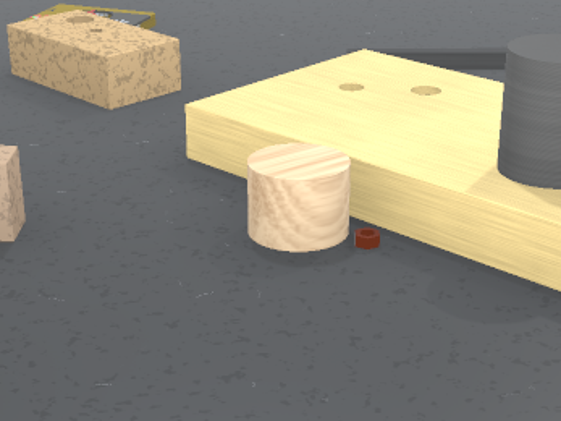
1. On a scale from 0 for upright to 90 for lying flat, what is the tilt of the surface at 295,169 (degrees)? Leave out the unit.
90
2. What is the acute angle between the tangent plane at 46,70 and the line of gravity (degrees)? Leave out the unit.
0
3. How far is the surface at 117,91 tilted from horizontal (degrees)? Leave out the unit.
89
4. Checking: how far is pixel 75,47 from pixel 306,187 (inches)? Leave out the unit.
9
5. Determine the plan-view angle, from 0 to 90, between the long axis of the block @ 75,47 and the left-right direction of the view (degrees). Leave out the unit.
45
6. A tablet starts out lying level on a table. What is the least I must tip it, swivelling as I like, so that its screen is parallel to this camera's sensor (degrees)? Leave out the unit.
67
